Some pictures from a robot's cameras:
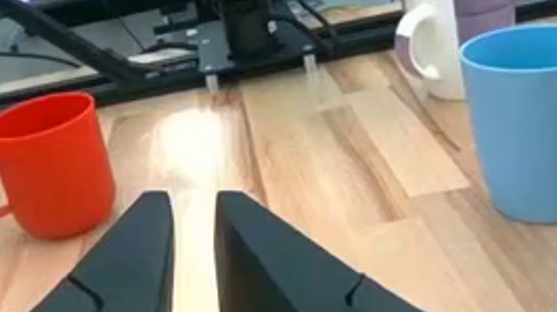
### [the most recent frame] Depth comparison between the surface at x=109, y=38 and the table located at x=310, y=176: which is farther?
surface at x=109, y=38

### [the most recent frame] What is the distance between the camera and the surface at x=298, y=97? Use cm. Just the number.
68.3

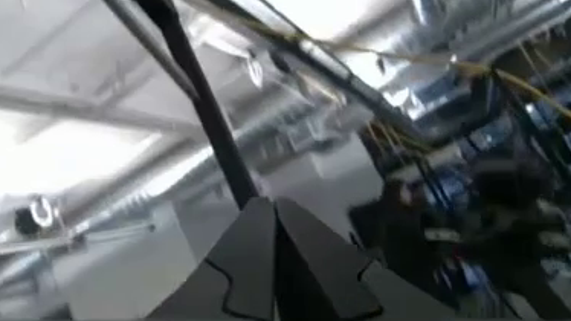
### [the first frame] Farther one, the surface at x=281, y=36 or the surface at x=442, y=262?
surface at x=281, y=36

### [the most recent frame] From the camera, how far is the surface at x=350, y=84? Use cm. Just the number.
372.3

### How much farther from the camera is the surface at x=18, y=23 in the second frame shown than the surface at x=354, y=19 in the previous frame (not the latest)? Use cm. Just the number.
189.3

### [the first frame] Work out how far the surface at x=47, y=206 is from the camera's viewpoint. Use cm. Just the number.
47.4

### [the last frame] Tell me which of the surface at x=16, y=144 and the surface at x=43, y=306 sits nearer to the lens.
surface at x=16, y=144

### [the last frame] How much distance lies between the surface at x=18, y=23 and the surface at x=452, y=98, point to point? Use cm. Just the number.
447.2

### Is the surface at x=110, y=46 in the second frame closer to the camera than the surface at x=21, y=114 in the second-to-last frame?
no

